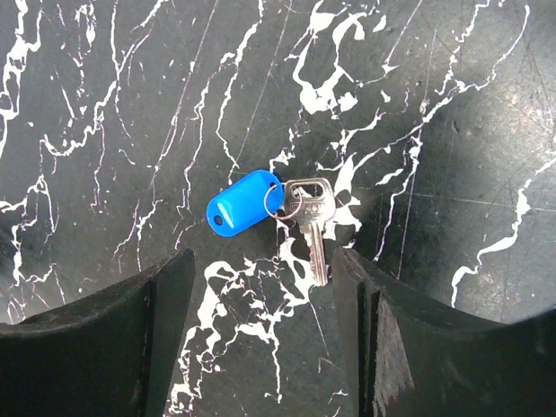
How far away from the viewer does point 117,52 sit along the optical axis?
0.622 feet

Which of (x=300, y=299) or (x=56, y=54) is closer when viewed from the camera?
(x=300, y=299)

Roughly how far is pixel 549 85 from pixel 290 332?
0.155m

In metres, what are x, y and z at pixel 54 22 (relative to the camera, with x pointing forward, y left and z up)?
(0.203, 0.128, 0.106)

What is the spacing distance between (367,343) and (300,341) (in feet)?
0.326

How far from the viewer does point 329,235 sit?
0.166 m

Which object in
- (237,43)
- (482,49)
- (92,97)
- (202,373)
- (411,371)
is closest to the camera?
(411,371)

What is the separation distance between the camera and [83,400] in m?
0.064

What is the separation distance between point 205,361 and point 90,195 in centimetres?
12.9

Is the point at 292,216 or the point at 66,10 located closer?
the point at 292,216

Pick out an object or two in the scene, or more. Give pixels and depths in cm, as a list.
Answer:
- table [462,128]: 13.2 cm
- keys [241,202]: 17.4 cm

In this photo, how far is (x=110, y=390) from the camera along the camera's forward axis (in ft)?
0.235

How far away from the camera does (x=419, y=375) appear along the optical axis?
0.207 feet

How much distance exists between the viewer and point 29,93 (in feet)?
0.743

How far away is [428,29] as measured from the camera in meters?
0.129

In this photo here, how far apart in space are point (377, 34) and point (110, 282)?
8.67 inches

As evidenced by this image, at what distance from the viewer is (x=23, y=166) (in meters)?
0.248

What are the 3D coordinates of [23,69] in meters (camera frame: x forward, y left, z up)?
(0.223, 0.160, 0.087)
